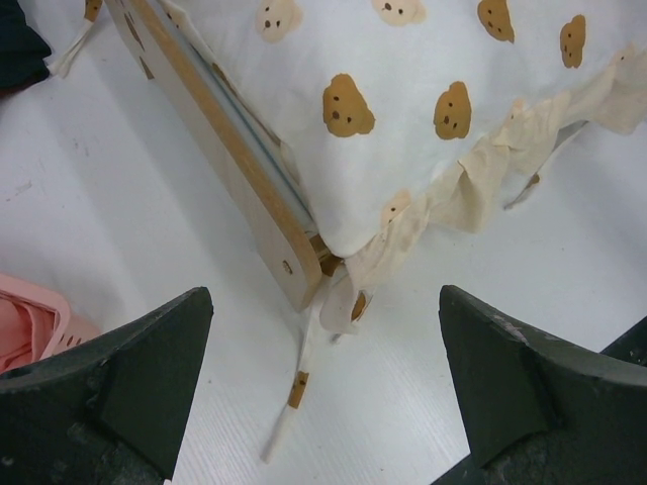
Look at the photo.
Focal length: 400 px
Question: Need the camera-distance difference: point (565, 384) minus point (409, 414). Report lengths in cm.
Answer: -29.5 cm

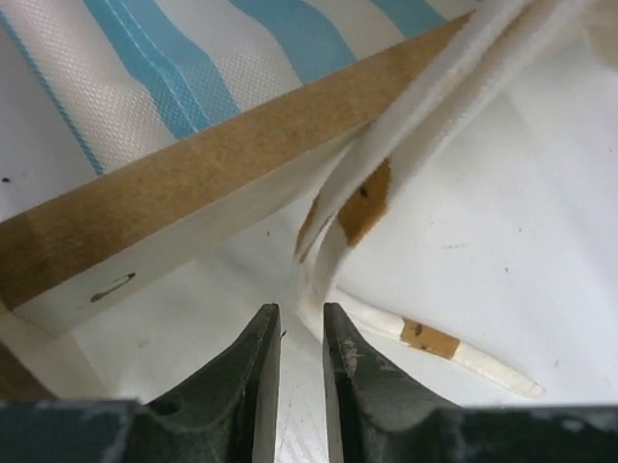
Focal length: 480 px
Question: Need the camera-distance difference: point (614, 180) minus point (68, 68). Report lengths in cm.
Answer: 19.9 cm

